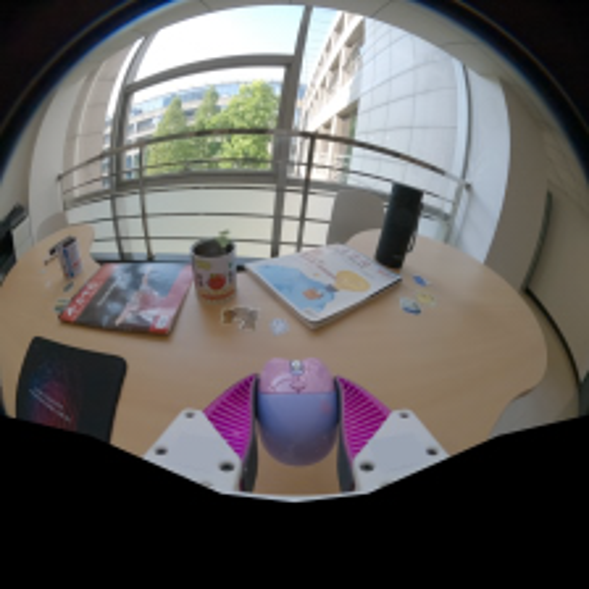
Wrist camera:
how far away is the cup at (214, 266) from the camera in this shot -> 32.4cm
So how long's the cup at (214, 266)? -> 9.9cm
